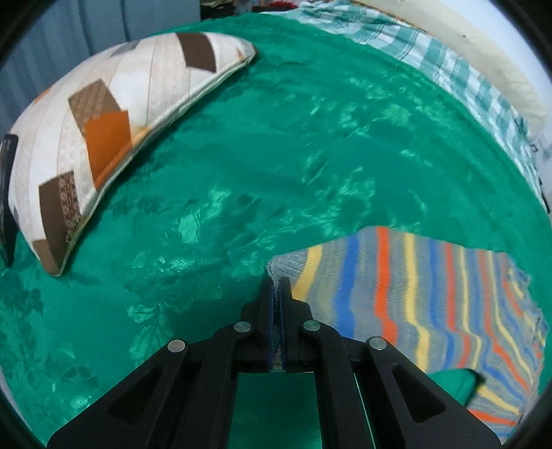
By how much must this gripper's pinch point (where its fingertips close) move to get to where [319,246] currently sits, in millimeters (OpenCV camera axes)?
(31, -23, 4)

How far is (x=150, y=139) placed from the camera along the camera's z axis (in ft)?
0.511

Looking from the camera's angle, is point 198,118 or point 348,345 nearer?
point 348,345

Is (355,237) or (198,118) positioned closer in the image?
(355,237)

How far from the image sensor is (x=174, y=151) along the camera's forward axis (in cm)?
15.8

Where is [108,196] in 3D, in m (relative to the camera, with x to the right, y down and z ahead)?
(-0.132, -0.026, 0.133)

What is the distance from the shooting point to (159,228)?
0.424 ft

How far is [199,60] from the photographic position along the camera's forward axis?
0.542 feet

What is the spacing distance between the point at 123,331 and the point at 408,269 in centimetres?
19.7

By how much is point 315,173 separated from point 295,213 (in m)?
0.041

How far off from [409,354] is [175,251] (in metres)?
0.167

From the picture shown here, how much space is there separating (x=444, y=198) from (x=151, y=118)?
0.956ft

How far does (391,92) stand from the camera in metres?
0.258

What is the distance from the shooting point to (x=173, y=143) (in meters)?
0.161

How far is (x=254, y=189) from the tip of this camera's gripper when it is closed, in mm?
67

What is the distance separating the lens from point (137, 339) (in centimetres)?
9.7

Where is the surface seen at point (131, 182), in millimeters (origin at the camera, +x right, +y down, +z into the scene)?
(-113, -37, 141)

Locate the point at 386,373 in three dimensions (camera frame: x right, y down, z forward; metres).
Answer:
(0.035, 0.045, 0.048)

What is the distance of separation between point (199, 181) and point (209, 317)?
0.094 meters

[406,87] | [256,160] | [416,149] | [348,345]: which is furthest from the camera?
[406,87]

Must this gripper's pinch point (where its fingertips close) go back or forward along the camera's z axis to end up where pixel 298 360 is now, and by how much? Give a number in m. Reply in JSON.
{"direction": "back", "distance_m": 0.068}

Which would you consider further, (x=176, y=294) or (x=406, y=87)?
(x=406, y=87)

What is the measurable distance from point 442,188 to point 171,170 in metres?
0.263

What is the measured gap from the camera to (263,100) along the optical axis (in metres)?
0.198

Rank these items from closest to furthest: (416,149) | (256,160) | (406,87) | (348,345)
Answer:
(348,345) < (256,160) < (416,149) < (406,87)

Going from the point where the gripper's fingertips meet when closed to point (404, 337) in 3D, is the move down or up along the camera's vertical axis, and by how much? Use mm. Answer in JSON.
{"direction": "down", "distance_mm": 36}

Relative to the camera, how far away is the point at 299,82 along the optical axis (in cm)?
22.4
